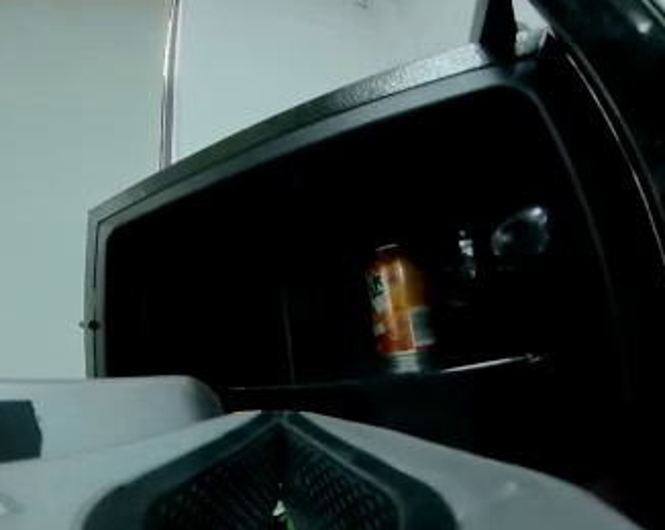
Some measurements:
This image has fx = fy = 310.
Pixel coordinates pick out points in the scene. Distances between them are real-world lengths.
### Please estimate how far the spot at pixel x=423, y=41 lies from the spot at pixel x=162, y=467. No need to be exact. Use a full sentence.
The spot at pixel x=423, y=41 and the spot at pixel x=162, y=467 sit about 171 cm from each other.

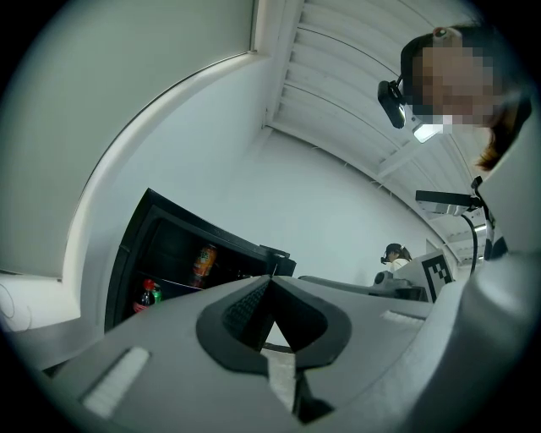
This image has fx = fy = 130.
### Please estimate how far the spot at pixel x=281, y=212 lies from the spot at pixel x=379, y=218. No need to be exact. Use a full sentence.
The spot at pixel x=281, y=212 and the spot at pixel x=379, y=218 sit about 166 cm from each other.

